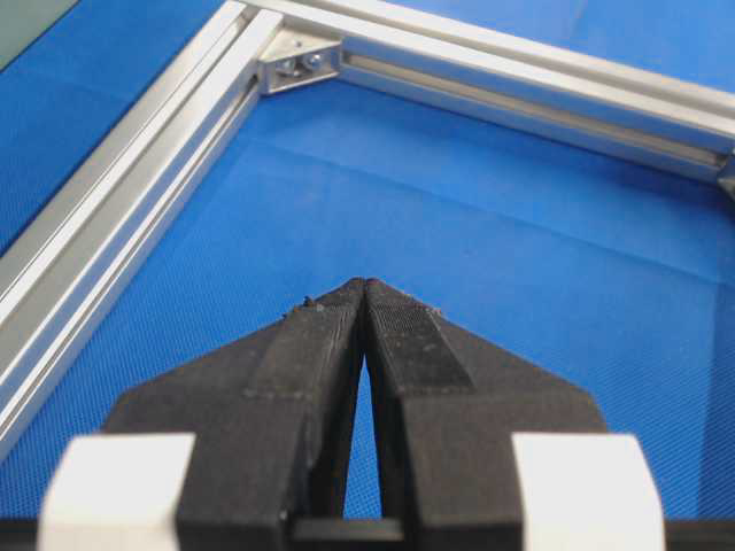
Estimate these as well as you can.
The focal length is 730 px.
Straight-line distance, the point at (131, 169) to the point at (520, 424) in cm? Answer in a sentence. In the real scene, the point at (131, 169) and the point at (520, 424) are separated by 23.7 cm, point to point.
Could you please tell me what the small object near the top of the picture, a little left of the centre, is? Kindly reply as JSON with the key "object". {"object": "metal corner bracket"}
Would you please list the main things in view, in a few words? Silver metal bars, corner brackets, blue fabric, black gripper fingers
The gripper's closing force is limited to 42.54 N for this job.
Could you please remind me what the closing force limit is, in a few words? 42.54 N
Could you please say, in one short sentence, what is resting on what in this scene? The silver metal frame is resting on the blue fabric.
